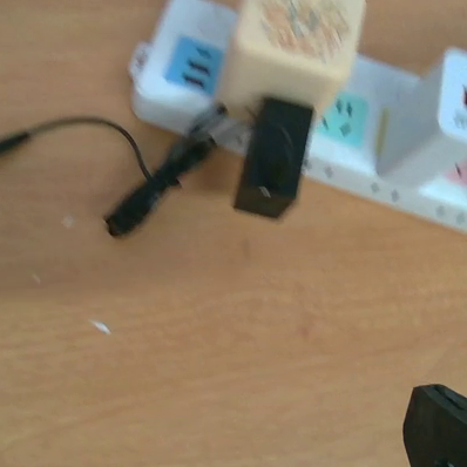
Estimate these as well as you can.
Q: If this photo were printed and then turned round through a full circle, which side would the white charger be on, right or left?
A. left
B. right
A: B
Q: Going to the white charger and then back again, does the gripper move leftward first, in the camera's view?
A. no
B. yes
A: A
